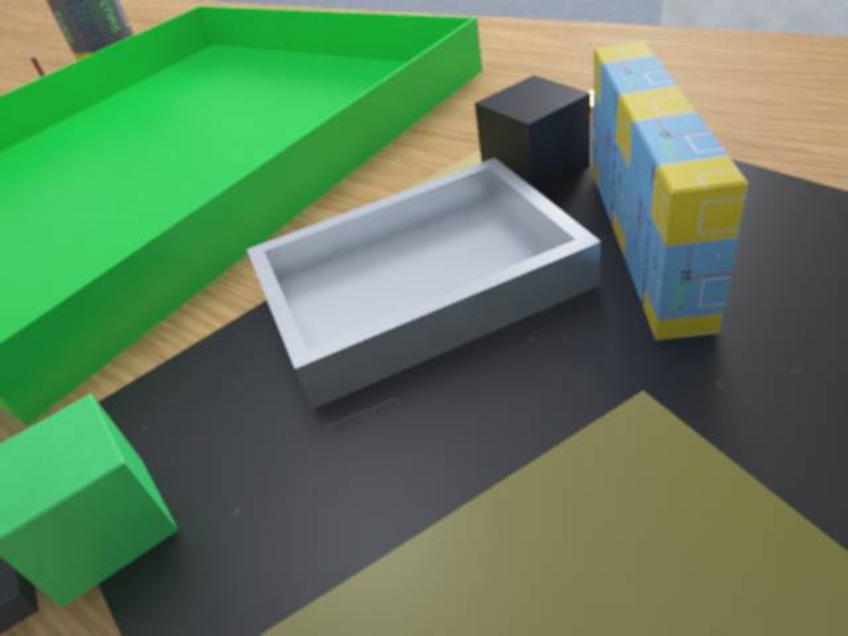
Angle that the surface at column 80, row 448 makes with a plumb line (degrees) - 90 deg
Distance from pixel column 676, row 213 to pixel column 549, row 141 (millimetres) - 112 millimeters
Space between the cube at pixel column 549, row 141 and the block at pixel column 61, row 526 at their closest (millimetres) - 195 millimeters
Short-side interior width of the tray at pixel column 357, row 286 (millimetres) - 68 millimeters
